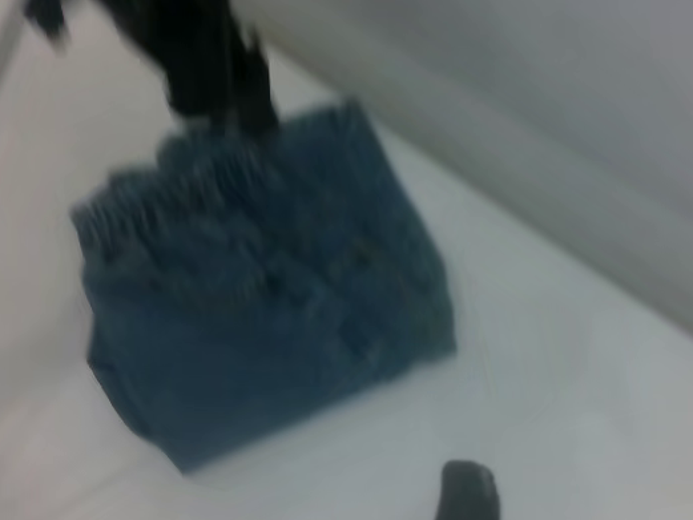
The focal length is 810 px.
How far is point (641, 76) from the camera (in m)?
0.586
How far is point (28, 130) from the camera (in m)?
0.745
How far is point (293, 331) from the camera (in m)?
0.630
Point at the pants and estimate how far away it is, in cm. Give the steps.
Location: (264, 293)
Edges: (90, 344), (409, 201)
Apparent size = sqrt((409 - 90)**2 + (344 - 201)**2) = 350 px
Physical size ~ 28.8 cm
Distance = focal length * physical size / apparent size = 810 * 28.8 / 350 = 66.7 cm
